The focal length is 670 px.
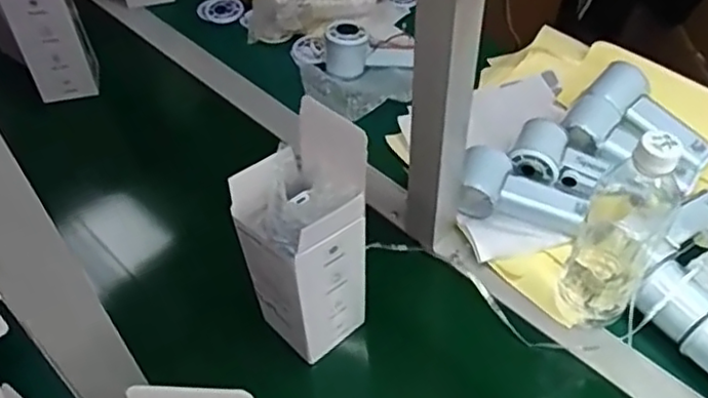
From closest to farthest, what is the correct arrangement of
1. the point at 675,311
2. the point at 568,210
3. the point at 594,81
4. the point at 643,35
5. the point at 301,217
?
the point at 301,217 < the point at 675,311 < the point at 568,210 < the point at 594,81 < the point at 643,35

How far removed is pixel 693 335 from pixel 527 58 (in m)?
0.401

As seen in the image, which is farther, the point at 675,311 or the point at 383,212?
the point at 383,212

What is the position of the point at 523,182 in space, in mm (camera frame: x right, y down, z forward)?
(179, -18, 700)

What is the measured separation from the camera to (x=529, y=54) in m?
0.843

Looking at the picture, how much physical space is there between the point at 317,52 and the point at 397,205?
29.6 centimetres

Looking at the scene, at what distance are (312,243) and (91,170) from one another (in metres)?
1.169

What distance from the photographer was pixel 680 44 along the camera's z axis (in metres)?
1.404

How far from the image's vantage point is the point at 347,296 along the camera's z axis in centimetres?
59.0

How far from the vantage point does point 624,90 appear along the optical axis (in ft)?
2.462

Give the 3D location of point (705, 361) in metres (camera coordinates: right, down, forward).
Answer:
(0.304, 0.141, 0.575)

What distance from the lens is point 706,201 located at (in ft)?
2.257

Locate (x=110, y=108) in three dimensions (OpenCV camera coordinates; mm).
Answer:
(-502, -187, 1371)

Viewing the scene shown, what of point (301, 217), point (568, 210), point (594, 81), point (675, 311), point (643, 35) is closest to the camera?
point (301, 217)

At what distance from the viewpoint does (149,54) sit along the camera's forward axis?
4.016ft

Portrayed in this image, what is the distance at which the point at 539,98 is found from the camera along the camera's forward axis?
820mm

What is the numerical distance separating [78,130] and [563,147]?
1068mm

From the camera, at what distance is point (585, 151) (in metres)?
0.727

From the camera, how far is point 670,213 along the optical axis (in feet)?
2.186

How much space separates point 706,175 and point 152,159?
3.827ft

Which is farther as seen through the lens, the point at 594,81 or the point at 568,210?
the point at 594,81

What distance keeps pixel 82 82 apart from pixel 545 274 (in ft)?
2.027
